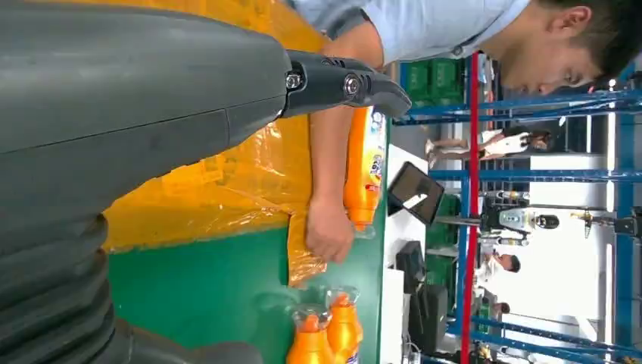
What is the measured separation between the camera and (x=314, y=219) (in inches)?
19.81

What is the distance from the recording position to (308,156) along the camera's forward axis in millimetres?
514

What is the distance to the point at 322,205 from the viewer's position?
508 mm

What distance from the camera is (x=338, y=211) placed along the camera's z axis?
52.2 centimetres

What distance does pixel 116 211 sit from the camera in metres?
0.273

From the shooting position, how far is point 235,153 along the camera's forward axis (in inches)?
15.17

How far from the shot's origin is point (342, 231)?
0.526 metres

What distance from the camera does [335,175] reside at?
514 millimetres

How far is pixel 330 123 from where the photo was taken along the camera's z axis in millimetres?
494
